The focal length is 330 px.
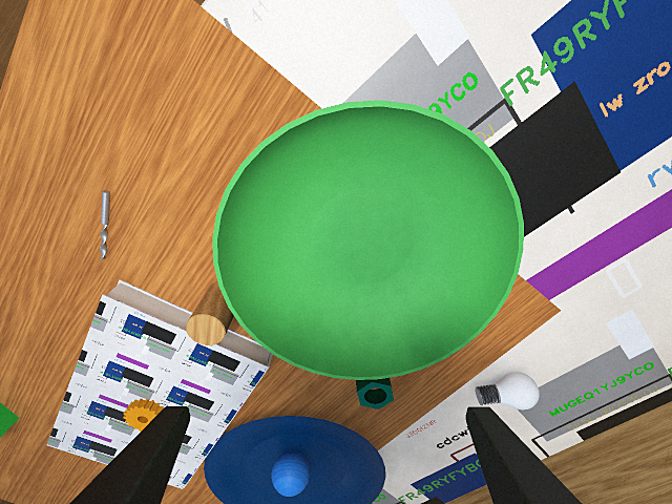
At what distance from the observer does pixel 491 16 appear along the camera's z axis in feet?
0.648

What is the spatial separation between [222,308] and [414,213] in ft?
0.518

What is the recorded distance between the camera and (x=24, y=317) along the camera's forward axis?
29.1 cm

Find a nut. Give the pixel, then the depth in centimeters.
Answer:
[374,395], 32.4 centimeters

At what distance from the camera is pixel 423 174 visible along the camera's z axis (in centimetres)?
22.7

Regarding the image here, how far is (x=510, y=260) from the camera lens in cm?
21.7

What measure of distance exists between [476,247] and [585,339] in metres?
0.166

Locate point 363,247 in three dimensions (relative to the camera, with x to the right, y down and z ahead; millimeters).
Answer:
(22, -4, 258)

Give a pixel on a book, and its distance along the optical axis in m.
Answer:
(158, 370), 0.287 m

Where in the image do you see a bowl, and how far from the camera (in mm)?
[368,239], 255 mm

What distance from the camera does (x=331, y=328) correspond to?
273mm

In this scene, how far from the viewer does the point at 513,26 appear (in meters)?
0.200

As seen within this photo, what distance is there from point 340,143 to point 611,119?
0.182 metres

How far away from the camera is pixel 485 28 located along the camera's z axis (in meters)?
0.200

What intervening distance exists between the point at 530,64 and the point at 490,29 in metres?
0.034

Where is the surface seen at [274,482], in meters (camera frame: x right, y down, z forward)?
(-0.062, 0.232, 0.335)

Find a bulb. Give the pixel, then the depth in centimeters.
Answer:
[510,392], 29.8 centimeters

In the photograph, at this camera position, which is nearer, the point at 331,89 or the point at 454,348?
the point at 331,89

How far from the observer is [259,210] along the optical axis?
22.8cm

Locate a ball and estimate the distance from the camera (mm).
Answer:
(290, 474), 332 mm

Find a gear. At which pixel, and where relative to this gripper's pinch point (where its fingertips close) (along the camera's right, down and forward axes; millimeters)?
(141, 413), offset (-172, 92, 188)

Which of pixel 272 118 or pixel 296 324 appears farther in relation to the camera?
pixel 296 324
